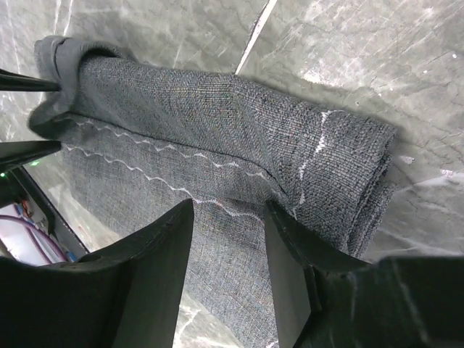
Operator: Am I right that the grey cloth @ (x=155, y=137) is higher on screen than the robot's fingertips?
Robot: Yes.
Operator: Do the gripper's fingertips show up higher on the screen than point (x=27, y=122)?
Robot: No.
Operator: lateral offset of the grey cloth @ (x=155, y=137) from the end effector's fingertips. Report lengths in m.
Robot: Left: 0.047 m.
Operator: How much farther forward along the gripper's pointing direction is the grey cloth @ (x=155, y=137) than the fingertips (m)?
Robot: 0.051 m.
